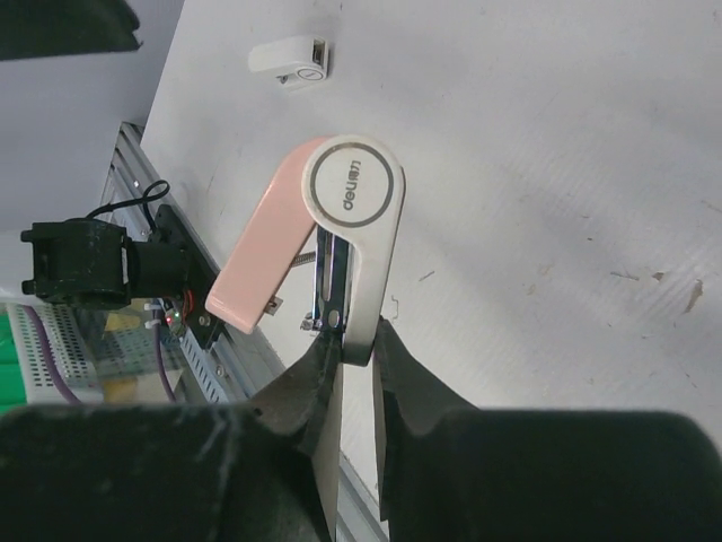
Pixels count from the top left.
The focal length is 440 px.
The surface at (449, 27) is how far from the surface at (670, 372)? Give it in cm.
23.7 cm
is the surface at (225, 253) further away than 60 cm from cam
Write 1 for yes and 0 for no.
0
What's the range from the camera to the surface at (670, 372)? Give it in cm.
20.0 cm
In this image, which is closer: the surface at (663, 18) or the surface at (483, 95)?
the surface at (663, 18)
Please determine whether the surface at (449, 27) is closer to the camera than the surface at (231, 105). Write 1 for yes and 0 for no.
1
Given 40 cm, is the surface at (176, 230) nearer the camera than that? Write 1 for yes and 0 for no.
0
